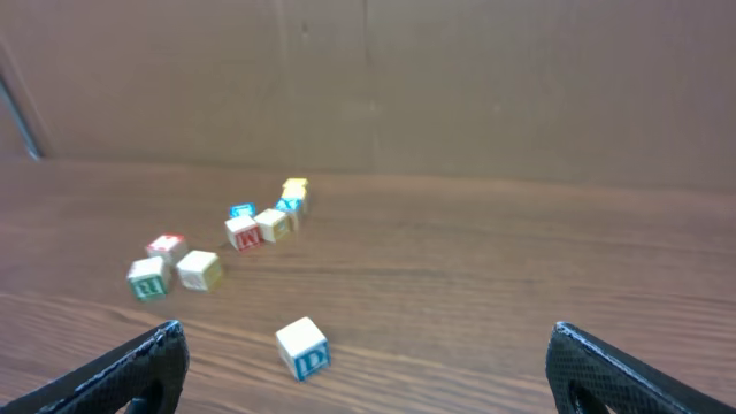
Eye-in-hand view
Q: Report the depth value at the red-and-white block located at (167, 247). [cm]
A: About 42.0 cm from the camera.
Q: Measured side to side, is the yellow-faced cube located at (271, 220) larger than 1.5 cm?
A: yes
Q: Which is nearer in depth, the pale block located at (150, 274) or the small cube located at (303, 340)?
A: The closer one is the small cube.
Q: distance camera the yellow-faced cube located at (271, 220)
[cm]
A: Close to 46.3 cm.
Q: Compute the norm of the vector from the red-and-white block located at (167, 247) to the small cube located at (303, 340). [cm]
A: The distance is about 22.6 cm.
